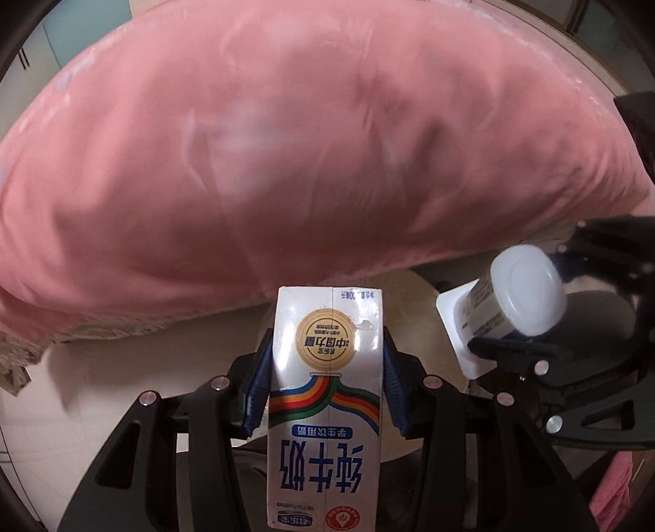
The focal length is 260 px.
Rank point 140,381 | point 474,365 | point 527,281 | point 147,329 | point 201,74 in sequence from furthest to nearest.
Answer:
point 140,381
point 147,329
point 474,365
point 527,281
point 201,74

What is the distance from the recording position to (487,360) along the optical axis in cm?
12.3

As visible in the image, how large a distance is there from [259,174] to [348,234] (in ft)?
0.20

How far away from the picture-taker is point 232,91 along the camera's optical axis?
0.08 m

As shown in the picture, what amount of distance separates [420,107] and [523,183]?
10.0 centimetres

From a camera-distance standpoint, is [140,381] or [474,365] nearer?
[474,365]

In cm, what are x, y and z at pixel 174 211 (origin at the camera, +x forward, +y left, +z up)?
(9.1, 6.5, 2.3)

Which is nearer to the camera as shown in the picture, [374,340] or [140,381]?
[374,340]

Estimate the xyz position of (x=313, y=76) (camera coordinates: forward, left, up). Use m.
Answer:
(0.082, 0.006, 0.077)

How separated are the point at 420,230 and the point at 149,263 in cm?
15.9

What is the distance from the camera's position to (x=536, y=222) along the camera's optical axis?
0.17 m

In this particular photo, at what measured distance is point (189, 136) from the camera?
80mm

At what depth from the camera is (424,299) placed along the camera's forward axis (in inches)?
12.46

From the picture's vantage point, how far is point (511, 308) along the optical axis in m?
0.09

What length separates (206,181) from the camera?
89 millimetres

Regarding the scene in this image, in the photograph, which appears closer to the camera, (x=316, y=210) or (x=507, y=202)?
(x=316, y=210)

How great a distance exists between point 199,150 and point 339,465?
13.9cm

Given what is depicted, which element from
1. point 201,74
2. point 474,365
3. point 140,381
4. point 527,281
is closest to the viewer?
point 201,74

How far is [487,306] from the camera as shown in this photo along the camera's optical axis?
10.5 cm

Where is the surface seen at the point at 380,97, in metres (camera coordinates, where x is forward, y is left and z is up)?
(0.090, -0.022, 0.073)

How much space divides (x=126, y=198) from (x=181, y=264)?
4.5 cm

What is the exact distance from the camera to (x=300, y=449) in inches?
3.32
